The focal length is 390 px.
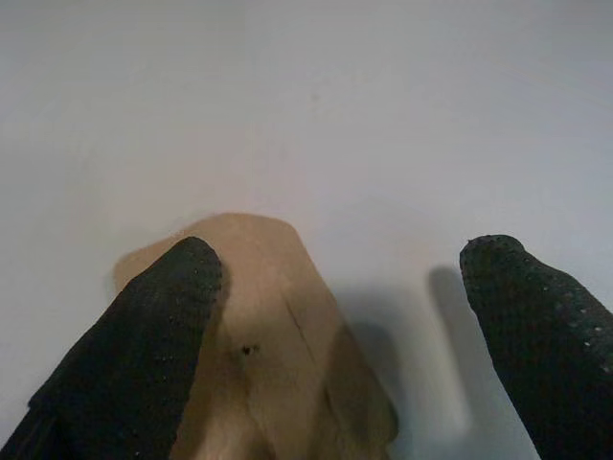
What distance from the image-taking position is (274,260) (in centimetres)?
12.6

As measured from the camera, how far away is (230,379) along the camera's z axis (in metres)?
0.100

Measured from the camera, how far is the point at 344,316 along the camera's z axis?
120 millimetres

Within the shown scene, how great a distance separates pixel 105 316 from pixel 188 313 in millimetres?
15

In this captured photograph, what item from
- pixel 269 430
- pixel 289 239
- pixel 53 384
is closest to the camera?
pixel 53 384

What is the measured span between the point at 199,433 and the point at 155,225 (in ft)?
0.264

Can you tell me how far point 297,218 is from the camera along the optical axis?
0.148 metres

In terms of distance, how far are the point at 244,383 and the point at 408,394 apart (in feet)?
0.148

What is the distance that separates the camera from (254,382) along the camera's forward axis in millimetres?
100

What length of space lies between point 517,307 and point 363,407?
0.162 feet

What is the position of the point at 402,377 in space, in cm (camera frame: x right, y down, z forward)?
(2.6, 4.2, 11.0)

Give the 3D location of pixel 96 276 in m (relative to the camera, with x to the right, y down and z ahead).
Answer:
(-0.074, 0.016, 0.132)

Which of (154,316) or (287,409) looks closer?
(154,316)

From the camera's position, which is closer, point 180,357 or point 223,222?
point 180,357

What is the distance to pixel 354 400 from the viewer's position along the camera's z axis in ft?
0.336

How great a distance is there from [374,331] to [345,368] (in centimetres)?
1.7

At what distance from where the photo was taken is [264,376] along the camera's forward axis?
0.101m

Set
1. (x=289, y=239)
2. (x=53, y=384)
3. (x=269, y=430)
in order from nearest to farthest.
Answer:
(x=53, y=384) < (x=269, y=430) < (x=289, y=239)

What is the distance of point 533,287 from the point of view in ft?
0.241

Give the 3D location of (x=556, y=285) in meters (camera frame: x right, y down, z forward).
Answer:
(0.045, 0.010, 0.071)

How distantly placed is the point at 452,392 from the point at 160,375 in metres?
0.081

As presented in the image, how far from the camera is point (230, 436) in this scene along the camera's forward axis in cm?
9.3
